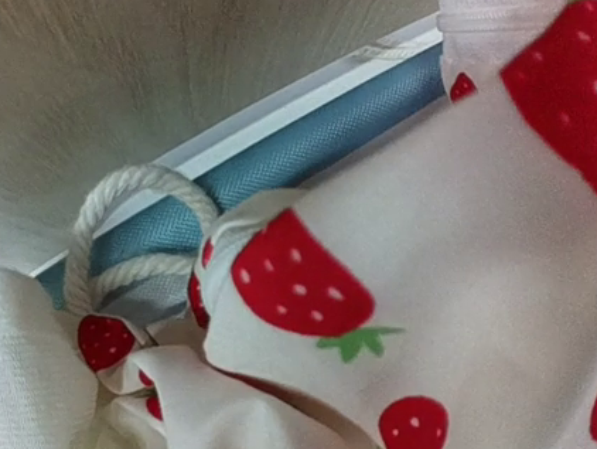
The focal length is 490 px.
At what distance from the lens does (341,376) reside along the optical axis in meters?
0.075

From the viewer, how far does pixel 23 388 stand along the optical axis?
0.077 m

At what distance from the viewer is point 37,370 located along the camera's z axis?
79mm

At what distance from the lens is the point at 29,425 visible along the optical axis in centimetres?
7.6

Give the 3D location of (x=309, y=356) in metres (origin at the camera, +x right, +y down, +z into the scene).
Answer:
(0.002, 0.021, 0.075)

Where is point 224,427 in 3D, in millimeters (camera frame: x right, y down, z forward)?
(-11, 31, 70)

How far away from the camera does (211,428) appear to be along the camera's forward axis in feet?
0.228

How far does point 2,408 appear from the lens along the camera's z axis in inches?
2.97

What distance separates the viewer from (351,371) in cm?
7.5

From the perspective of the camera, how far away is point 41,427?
76mm

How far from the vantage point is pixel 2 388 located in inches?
3.00

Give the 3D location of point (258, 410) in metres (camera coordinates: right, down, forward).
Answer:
(-0.006, 0.028, 0.071)
